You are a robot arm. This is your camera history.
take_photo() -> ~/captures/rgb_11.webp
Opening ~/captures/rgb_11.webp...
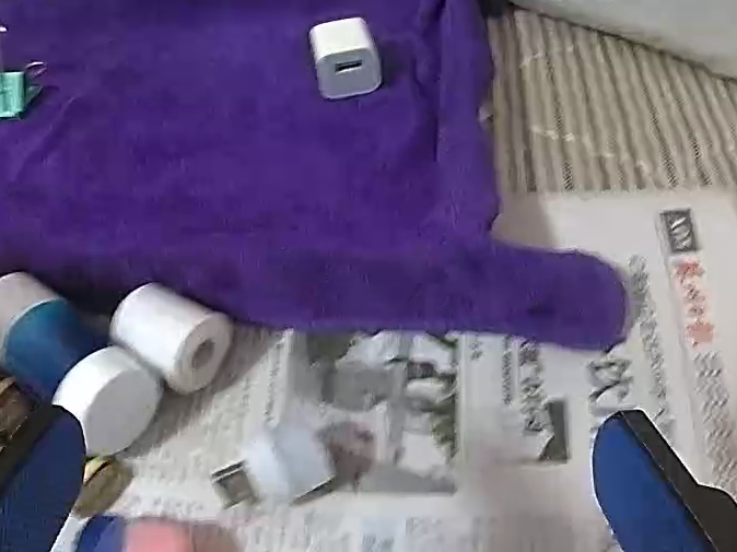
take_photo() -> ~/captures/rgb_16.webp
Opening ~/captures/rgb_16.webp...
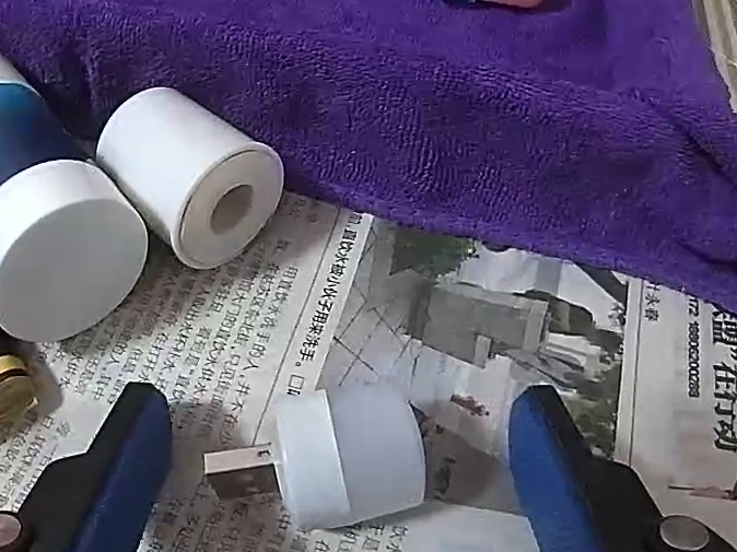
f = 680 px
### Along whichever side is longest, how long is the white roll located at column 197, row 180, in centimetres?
4.0 cm

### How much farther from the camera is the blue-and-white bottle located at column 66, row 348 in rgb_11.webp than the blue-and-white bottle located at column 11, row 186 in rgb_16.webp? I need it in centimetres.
9.7 cm

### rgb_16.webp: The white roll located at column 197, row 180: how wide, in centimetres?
2.6 cm

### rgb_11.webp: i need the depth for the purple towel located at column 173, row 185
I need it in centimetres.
29.6 cm

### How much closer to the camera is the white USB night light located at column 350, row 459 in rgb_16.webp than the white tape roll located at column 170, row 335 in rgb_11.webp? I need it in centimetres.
11.6 cm

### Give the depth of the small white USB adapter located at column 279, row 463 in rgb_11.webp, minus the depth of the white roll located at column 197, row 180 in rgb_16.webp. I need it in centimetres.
6.5 cm

